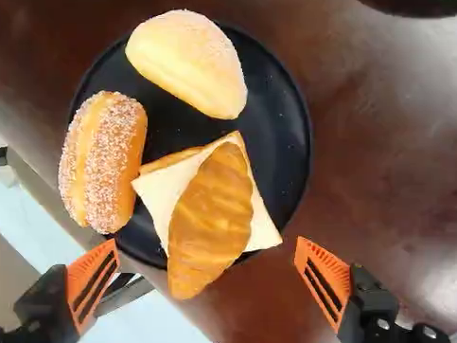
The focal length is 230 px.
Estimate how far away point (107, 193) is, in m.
0.20
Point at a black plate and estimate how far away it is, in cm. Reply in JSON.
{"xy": [272, 123], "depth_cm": 22.3}
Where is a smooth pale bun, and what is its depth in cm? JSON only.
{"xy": [180, 49], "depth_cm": 17.3}
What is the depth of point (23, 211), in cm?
107.0
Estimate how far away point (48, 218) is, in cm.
107.1
